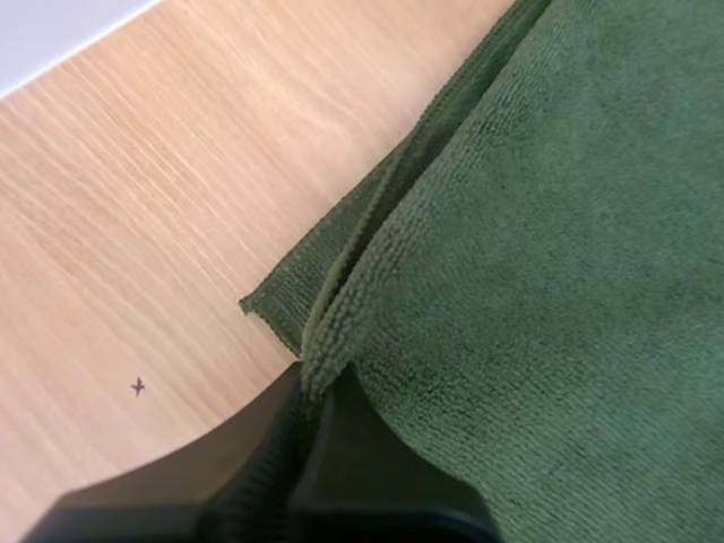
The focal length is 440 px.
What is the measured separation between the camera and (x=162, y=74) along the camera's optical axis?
0.17 meters

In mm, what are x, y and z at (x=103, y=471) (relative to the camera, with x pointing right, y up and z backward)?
(-90, -68, -147)

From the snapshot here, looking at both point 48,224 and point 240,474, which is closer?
point 240,474

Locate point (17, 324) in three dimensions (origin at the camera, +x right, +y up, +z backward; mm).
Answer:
(-122, -19, -150)

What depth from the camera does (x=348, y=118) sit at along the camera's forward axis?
17.3 centimetres

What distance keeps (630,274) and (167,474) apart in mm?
169

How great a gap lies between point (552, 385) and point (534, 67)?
11.8 centimetres

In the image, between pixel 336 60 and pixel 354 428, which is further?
pixel 336 60

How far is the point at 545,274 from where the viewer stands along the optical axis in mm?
163

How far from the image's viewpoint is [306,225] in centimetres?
16.6

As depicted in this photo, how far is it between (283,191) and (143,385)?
85mm

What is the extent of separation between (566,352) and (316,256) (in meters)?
0.10

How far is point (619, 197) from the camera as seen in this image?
0.17m

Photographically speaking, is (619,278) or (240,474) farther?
(619,278)

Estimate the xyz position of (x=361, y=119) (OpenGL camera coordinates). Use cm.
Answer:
(-0.3, 5.9, -17.4)

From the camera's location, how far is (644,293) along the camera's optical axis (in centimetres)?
16.7

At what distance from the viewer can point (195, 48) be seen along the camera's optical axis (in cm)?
17.1

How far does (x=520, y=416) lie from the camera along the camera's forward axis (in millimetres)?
156

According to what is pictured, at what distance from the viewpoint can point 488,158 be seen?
16.0 cm

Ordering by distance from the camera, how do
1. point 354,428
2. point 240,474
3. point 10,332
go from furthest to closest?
1. point 10,332
2. point 354,428
3. point 240,474

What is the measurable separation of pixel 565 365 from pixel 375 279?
79 millimetres

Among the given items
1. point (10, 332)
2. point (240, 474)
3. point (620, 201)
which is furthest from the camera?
point (620, 201)

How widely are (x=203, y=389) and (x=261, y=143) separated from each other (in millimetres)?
94
